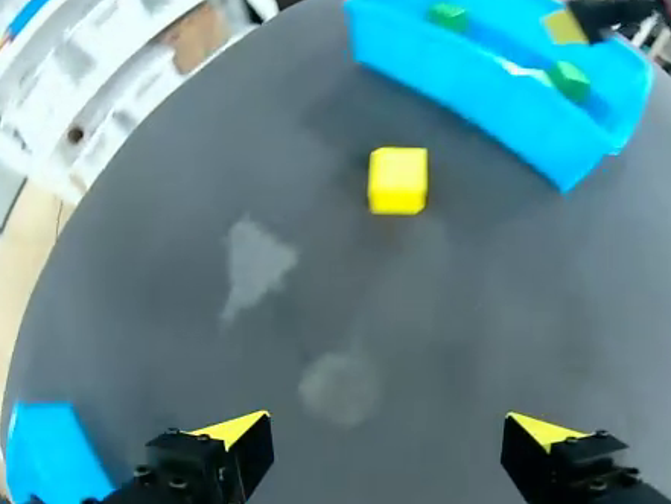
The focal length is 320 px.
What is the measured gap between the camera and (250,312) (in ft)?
0.677

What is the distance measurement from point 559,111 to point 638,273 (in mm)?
142

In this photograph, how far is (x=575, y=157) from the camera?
6.30 inches

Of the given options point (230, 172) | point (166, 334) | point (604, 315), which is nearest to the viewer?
point (604, 315)

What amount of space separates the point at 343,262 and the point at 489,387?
0.121 metres

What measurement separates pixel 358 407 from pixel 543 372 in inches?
4.72

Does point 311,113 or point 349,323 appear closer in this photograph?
point 349,323

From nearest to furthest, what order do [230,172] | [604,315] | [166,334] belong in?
1. [604,315]
2. [166,334]
3. [230,172]

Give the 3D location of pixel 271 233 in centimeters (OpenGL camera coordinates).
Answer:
(-4.5, 1.3, -22.3)

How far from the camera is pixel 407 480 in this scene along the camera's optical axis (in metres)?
0.153

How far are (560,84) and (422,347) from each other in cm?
25.4

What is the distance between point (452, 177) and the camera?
0.699ft

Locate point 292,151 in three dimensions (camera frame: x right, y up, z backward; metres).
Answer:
(-0.035, 0.079, -0.244)

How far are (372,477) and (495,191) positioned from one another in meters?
0.209

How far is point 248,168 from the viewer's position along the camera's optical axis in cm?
24.6

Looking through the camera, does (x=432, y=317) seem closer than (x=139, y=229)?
Yes

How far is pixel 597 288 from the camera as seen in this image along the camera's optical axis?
0.168 metres

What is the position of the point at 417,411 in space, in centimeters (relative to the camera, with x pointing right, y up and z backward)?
(4.7, -9.4, -16.7)

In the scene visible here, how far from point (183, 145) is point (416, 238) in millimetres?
232

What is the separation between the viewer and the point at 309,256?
0.212 m

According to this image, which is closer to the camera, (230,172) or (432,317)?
(432,317)

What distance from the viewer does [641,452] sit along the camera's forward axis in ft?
0.381

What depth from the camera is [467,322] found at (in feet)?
0.588
